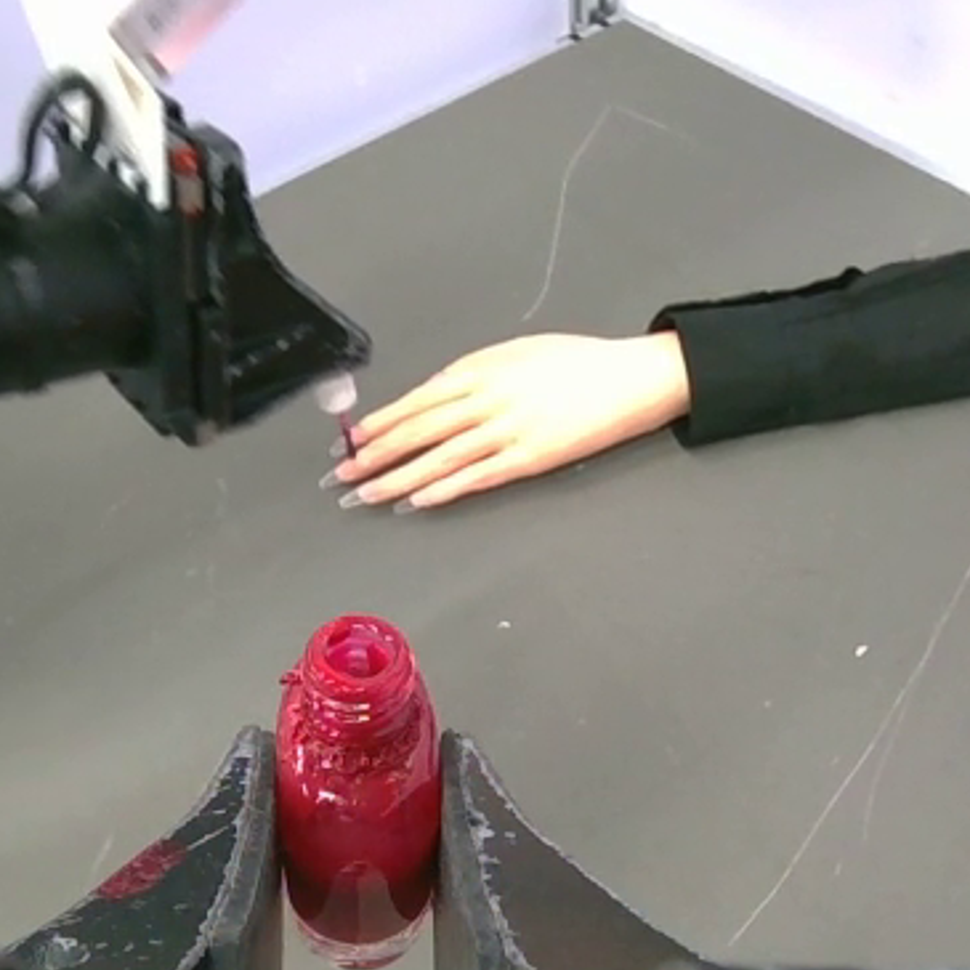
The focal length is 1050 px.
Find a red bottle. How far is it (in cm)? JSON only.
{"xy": [354, 737], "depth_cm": 11.3}
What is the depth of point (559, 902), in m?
0.09
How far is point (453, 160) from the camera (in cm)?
73.5
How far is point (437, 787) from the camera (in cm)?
12.2
